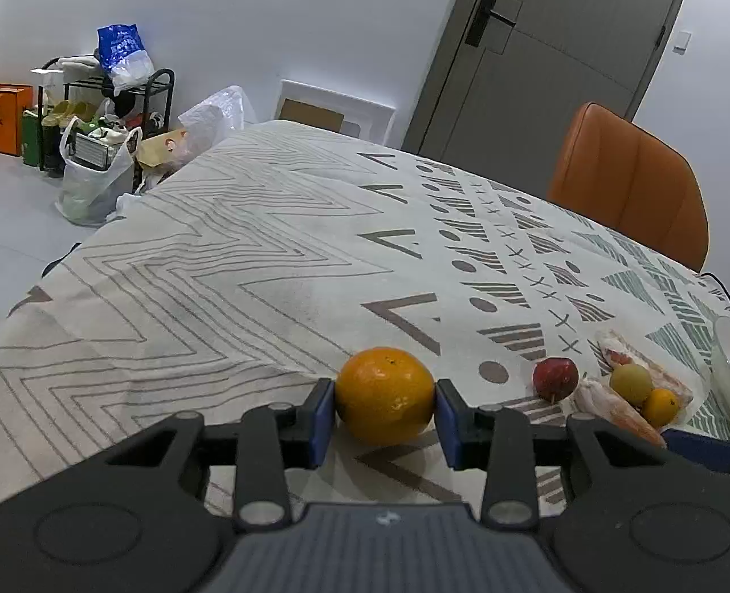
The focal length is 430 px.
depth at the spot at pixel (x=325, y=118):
154.7cm
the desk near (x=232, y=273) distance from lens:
21.6cm
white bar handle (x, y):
not in this picture
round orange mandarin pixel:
(x=386, y=395)
